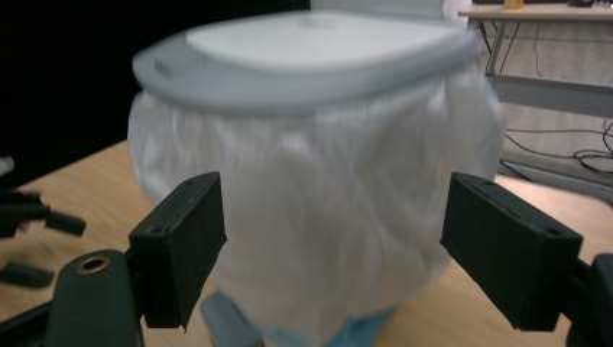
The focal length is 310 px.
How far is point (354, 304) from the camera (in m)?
0.186
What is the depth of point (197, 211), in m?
0.077
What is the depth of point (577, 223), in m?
0.395
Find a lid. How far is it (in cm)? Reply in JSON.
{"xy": [289, 60], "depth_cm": 15.4}
